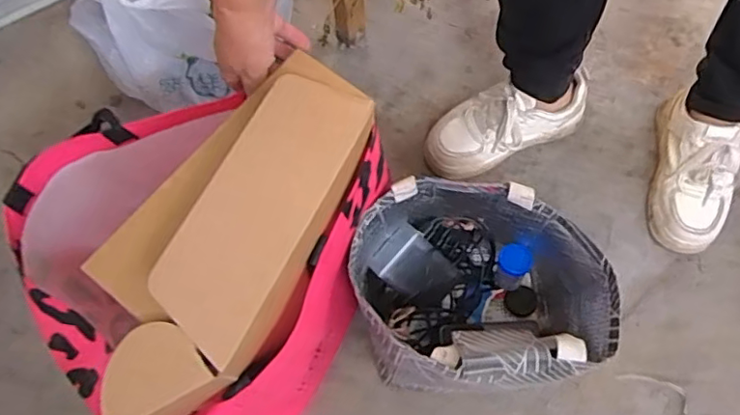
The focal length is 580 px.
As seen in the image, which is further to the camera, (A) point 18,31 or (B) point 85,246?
(A) point 18,31

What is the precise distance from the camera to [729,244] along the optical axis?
83.4cm

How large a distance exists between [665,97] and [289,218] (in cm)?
72.3

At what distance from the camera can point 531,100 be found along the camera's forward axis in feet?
2.572

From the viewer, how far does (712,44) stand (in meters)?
0.726

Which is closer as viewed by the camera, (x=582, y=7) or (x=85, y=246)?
(x=582, y=7)

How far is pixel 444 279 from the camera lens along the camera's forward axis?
75.8 centimetres

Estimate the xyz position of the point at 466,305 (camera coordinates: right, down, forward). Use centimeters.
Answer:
(12.9, 13.2, 78.0)

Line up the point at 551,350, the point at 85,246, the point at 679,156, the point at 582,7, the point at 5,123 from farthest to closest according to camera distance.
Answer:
the point at 5,123, the point at 679,156, the point at 85,246, the point at 582,7, the point at 551,350

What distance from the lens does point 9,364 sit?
80.7cm

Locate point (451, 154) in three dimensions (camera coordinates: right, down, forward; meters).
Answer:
(0.118, -0.075, 0.834)

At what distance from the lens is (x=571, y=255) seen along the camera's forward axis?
23.97 inches

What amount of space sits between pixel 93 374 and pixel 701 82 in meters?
0.809

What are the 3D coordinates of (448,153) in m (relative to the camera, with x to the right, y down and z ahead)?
(0.114, -0.077, 0.835)

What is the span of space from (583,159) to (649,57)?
0.225m

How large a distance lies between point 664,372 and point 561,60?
1.458 ft

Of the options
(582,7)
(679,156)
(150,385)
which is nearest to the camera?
(150,385)

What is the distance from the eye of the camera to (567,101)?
0.806 meters

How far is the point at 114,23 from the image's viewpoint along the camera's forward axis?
74.8cm

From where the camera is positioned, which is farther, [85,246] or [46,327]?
[85,246]

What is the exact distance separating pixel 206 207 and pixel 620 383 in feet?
2.053

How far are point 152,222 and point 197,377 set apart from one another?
12.7cm

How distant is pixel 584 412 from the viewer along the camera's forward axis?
769 millimetres
